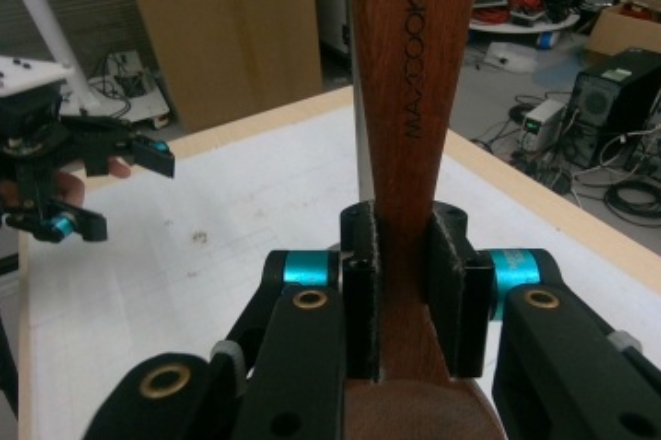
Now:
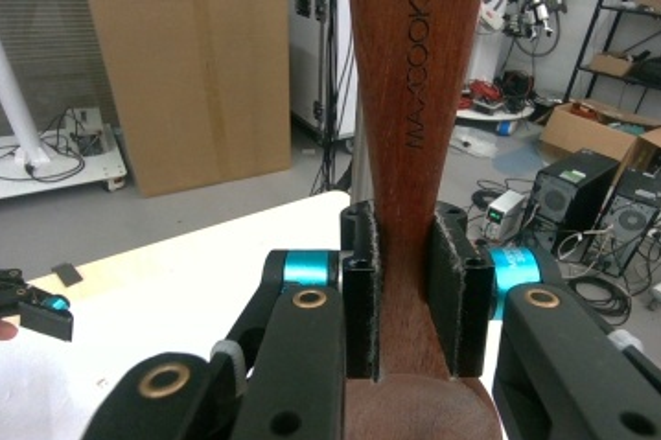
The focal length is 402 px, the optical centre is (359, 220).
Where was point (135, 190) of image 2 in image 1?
[178, 126]
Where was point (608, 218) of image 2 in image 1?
[655, 117]
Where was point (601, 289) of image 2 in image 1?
[645, 193]
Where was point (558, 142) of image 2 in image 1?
[606, 49]
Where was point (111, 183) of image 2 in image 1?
[156, 121]
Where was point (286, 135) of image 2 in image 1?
[317, 66]
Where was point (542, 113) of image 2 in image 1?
[587, 19]
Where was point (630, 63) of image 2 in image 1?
out of view
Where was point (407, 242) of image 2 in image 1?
moved
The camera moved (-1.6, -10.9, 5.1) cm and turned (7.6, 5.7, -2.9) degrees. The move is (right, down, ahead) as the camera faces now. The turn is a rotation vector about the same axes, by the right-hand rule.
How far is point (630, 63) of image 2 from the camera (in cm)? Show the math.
In image 1: out of view, so can't triangulate
Depth ≈ 239.3 cm
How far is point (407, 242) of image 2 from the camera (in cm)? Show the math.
In image 1: it moved, so can't triangulate
Depth ≈ 9.3 cm
